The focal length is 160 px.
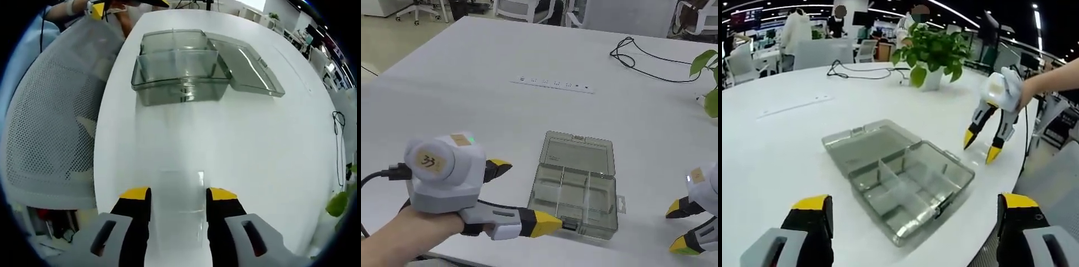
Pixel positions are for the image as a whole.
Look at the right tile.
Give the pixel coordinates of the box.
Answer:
(905, 183)

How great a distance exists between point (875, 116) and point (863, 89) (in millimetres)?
240

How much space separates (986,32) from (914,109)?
1.83m

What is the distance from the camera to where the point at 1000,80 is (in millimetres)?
236

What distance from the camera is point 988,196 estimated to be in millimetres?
251

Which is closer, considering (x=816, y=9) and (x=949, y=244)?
(x=949, y=244)

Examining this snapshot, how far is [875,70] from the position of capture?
970mm

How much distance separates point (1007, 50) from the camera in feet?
12.98

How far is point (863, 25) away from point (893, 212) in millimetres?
4035

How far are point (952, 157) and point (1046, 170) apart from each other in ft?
0.66

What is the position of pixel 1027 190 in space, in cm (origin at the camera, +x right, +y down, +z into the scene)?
(24.4, 11.8, 23.2)

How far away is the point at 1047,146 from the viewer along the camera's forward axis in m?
1.85

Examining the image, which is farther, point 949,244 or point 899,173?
point 899,173

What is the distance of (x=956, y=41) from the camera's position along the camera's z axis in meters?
0.59

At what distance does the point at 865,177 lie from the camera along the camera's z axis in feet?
0.78

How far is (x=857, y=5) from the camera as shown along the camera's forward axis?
4067 millimetres

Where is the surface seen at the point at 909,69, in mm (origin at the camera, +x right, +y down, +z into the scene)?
(58, -453, 1085)

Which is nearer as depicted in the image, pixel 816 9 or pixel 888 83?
pixel 888 83
